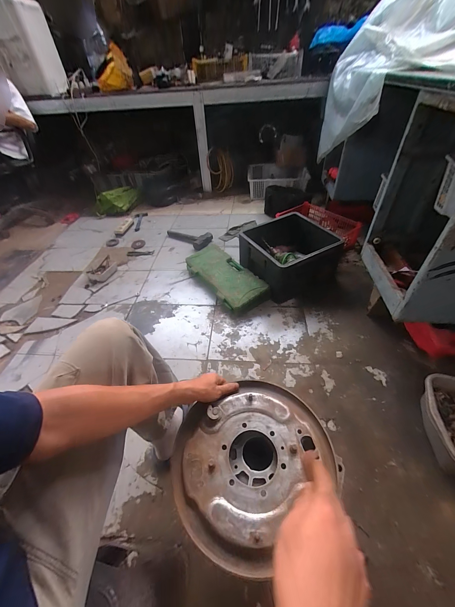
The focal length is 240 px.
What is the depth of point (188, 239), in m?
1.597
